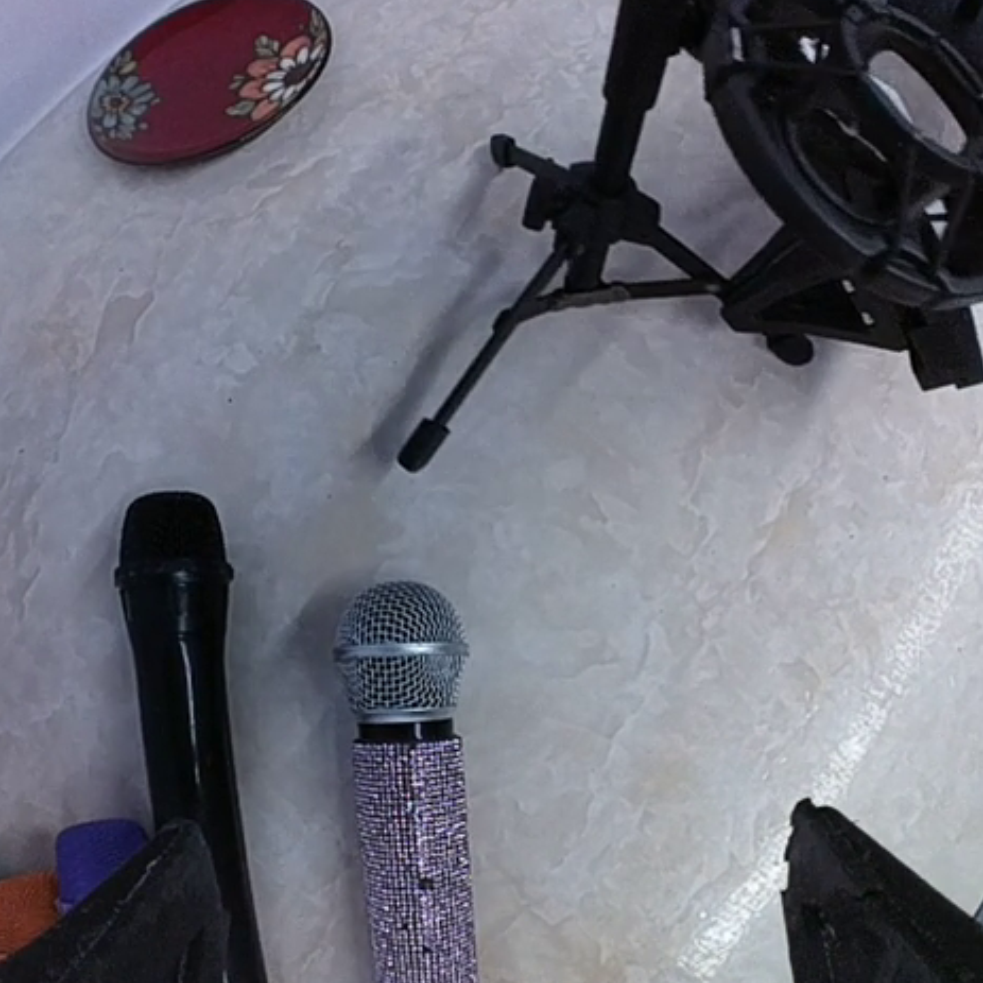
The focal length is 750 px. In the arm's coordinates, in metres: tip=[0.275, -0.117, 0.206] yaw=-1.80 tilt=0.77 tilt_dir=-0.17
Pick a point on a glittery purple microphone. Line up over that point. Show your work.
Glittery purple microphone: pixel (410, 809)
Spot straight below the gripper: (529, 770)
Gap right in the image ~ -0.040 m
Gap up in the image ~ -0.011 m
Image right, in the arm's axes = (cos(yaw), sin(yaw)) = (cos(-1.80), sin(-1.80)) = (-0.227, -0.974)
Image up, in the arm's axes = (-sin(yaw), cos(yaw)) = (0.974, -0.227)
Move = gap right * image right + gap up * image up = -0.040 * (-0.227, -0.974) + (-0.011) * (0.974, -0.227) = (-0.002, 0.041) m
Goal = tip + move = (0.275, -0.117) + (-0.002, 0.041) = (0.273, -0.076) m
Length of the move = sqrt((-0.002)**2 + 0.041**2) = 0.041 m
Lined up to begin with (within 0.02 m)? 0.041 >= 0.02, so no
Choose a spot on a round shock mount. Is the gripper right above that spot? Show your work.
Round shock mount: pixel (852, 117)
Spot straight below the gripper: (529, 770)
Gap right in the image ~ 0.082 m
Gap up in the image ~ 0.140 m
Image right, in the arm's axes = (cos(yaw), sin(yaw)) = (cos(-1.80), sin(-1.80)) = (-0.227, -0.974)
Image up, in the arm's axes = (-sin(yaw), cos(yaw)) = (0.974, -0.227)
Move = gap right * image right + gap up * image up = 0.082 * (-0.227, -0.974) + 0.140 * (0.974, -0.227) = (0.118, -0.112) m
Goal = tip + move = (0.275, -0.117) + (0.118, -0.112) = (0.393, -0.229) m
Length of the move = sqrt(0.118**2 + (-0.112)**2) = 0.163 m
Lined up (within 0.02 m)? 0.163 >= 0.02, so no
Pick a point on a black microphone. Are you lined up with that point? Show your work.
Black microphone: pixel (183, 659)
Spot straight below the gripper: (529, 770)
Gap right in the image ~ -0.130 m
Gap up in the image ~ 0.042 m
Image right, in the arm's axes = (cos(yaw), sin(yaw)) = (cos(-1.80), sin(-1.80)) = (-0.227, -0.974)
Image up, in the arm's axes = (-sin(yaw), cos(yaw)) = (0.974, -0.227)
Move = gap right * image right + gap up * image up = -0.130 * (-0.227, -0.974) + 0.042 * (0.974, -0.227) = (0.070, 0.117) m
Goal = tip + move = (0.275, -0.117) + (0.070, 0.117) = (0.345, 0.000) m
Length of the move = sqrt(0.070**2 + 0.117**2) = 0.136 m
Lined up (within 0.02 m)? 0.136 >= 0.02, so no
